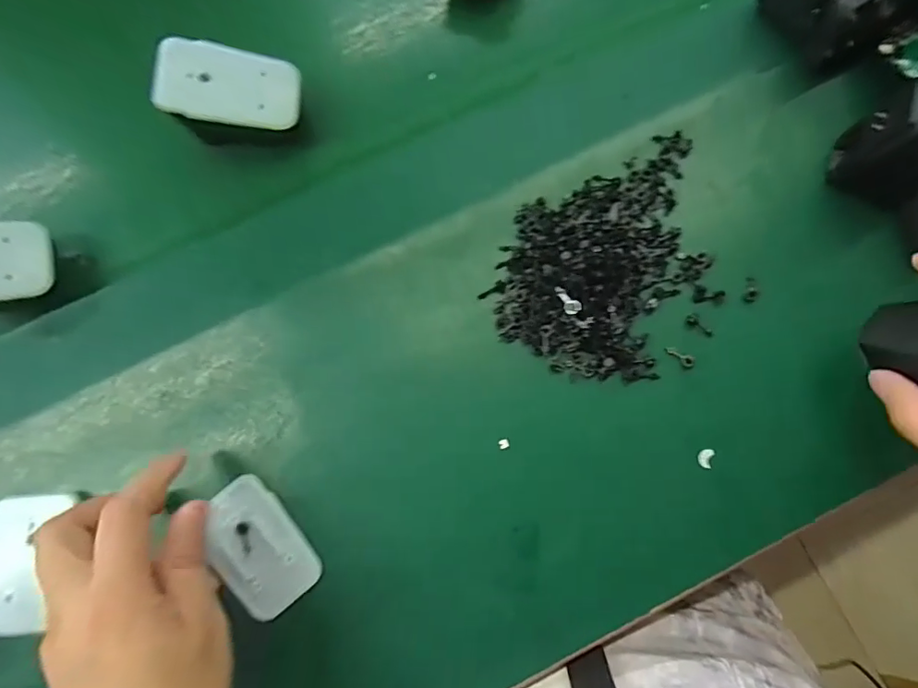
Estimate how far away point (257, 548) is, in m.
0.265
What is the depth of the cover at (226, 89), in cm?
27.5
